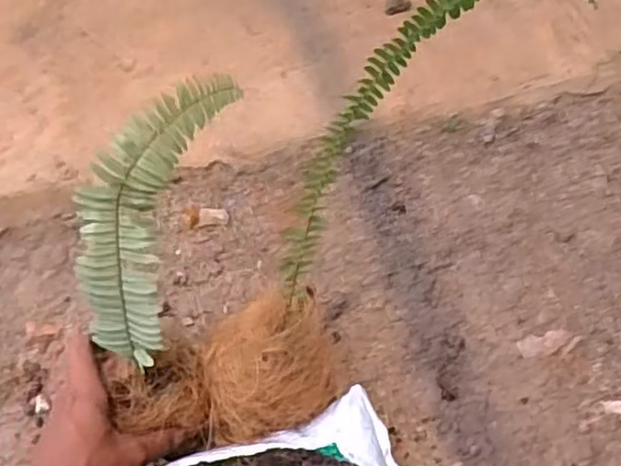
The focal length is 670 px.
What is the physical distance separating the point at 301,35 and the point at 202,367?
1.418 ft

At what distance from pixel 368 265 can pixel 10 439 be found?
35.7 centimetres

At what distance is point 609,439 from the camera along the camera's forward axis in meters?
0.589

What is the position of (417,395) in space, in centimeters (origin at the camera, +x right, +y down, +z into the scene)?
(9.7, 14.8, 60.8)

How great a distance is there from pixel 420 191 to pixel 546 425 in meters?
0.267

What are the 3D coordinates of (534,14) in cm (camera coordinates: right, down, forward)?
(28.0, -27.2, 81.9)

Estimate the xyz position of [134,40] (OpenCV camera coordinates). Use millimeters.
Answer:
(-204, -223, 797)

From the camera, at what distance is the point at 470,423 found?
0.596 meters

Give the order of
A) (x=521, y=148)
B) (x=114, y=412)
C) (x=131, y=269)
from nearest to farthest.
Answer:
1. (x=131, y=269)
2. (x=114, y=412)
3. (x=521, y=148)

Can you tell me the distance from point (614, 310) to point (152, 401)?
0.440 m

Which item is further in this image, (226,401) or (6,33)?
(6,33)

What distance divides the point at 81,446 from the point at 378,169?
406 millimetres

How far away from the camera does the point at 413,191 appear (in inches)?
28.17

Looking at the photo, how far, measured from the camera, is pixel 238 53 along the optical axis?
0.782 metres

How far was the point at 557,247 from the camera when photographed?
2.241 ft

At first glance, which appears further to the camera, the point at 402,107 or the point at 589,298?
the point at 402,107

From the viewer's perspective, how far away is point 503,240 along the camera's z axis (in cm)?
68.3

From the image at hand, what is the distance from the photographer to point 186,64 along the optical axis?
78.0cm

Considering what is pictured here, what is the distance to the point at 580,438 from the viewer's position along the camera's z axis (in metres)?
0.591

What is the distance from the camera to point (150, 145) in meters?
0.437

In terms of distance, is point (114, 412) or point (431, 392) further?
point (431, 392)

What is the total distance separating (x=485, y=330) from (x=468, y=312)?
2.3 cm

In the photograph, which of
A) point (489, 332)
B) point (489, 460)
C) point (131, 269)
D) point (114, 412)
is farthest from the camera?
point (489, 332)
